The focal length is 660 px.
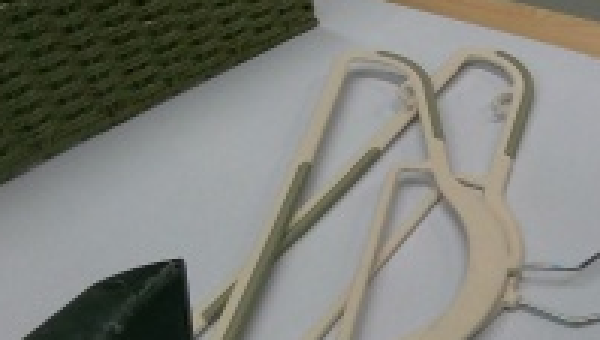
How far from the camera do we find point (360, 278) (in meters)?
0.312

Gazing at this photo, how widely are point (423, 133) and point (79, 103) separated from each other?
22.1cm

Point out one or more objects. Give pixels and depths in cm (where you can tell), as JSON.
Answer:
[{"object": "hangers", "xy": [456, 257]}, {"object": "basket", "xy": [19, 49], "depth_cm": 43.0}]

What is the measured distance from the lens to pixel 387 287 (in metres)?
0.306

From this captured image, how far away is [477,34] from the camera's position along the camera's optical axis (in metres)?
0.509

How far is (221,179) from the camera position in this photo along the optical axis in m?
0.407

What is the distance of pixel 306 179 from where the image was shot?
387mm

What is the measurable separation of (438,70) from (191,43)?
17.5 cm

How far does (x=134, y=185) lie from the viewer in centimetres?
42.0

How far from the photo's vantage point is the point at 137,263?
35.8 cm

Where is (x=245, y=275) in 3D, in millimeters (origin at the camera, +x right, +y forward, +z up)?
(-25, 326, -52)

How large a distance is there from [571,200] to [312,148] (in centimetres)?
15.6

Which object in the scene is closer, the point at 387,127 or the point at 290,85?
the point at 387,127

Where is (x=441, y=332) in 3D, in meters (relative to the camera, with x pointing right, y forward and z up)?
(0.061, 0.272, -0.070)

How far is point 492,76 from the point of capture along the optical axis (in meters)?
0.448

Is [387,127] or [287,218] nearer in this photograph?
[287,218]

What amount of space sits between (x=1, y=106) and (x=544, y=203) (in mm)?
321

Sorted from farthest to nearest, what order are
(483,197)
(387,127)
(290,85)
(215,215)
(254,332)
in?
(290,85) > (387,127) > (215,215) > (483,197) > (254,332)
